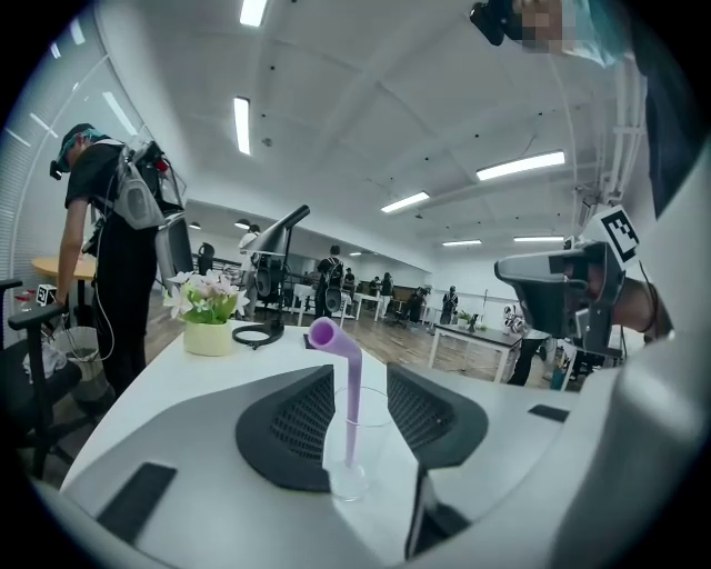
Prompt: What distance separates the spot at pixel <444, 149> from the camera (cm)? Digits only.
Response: 234

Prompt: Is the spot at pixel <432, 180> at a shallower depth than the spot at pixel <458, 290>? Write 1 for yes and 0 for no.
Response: 1

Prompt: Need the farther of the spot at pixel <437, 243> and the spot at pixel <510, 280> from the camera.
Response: spot at pixel <437, 243>

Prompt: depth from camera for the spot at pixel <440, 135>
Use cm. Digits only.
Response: 209

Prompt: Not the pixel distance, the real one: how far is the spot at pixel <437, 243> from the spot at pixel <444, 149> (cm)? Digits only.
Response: 390

